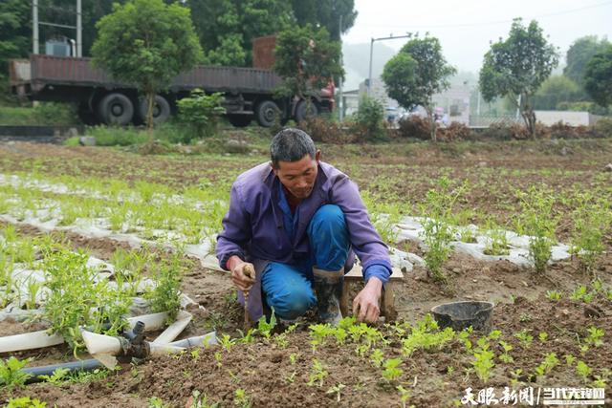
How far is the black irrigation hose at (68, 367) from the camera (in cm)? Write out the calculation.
Edge pixels: (27, 376), (99, 362)
Actual span ≈ 29.8 cm
Apparent span = √((99 - 27)² + (376 - 362)²) = 73 px
Focal length ≈ 600 px
Distance = focal length × actual span / apparent span = 600 × 29.8 / 73 = 244.9 cm
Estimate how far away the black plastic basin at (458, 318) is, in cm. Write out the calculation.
Edge pixels: (431, 313), (492, 316)
Actual span ≈ 28.8 cm
Apparent span = √((492 - 431)² + (316 - 313)²) = 61 px
Distance = focal length × actual span / apparent span = 600 × 28.8 / 61 = 283.3 cm
